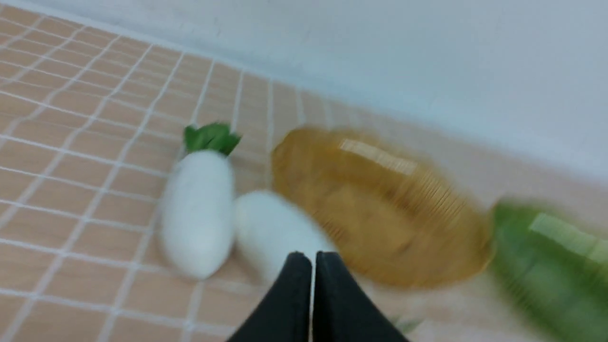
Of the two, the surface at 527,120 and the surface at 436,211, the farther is the surface at 527,120.
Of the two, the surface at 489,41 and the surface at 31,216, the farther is the surface at 489,41.
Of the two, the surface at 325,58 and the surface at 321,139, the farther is the surface at 325,58.
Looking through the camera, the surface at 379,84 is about 75.8 centimetres away.
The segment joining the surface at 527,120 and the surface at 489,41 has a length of 17.6 centimetres.
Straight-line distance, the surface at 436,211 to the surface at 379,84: 31.5 centimetres.
